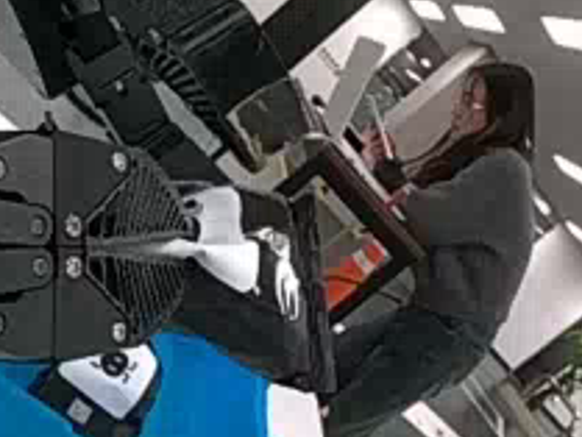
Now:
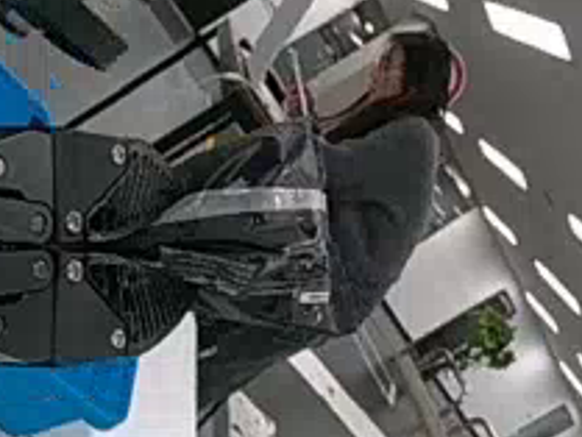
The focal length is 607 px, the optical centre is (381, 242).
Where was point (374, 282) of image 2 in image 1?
[483, 324]
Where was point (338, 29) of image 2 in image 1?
[395, 69]
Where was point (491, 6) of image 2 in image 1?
[550, 21]
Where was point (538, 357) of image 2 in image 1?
out of view
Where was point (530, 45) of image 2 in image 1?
out of view
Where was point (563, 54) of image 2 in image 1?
out of view
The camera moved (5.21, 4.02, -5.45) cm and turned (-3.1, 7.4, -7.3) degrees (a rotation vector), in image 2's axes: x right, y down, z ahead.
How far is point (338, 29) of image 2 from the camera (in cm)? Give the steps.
Same point in image 1: (395, 69)
Lens distortion: small
With the camera's turn undone = (395, 69) rotated by (3.1, -7.4, 7.3) degrees = (341, 31)
Disparity in x = 341 - 338 = 3 px, too small to triangulate
Depth ~ 715.7 cm
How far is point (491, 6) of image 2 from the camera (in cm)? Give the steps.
Same point in image 1: (550, 21)
Lens distortion: small
With the camera's turn undone = (550, 21) rotated by (3.1, -7.4, 7.3) degrees = (499, 9)
Disparity in x = 499 - 491 = 8 px, too small to triangulate
Depth ~ 473.7 cm
